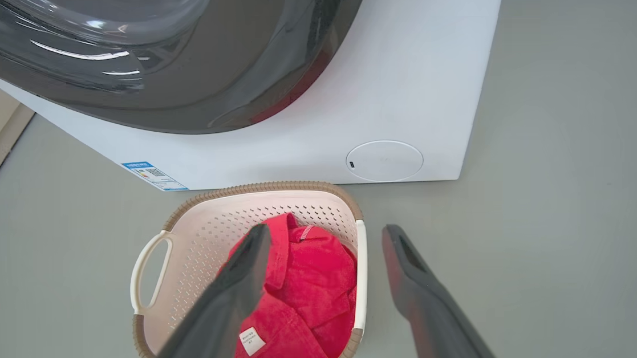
point (363, 211) minus point (219, 48) depth: 9 inches
Euclidean point (588, 350)–point (363, 211): 13 inches
lens-to-point (554, 0) distance: 21 inches
distance camera to point (15, 219): 31 inches
point (461, 30) camera depth: 9 inches
point (588, 350) depth (from camera): 12 inches
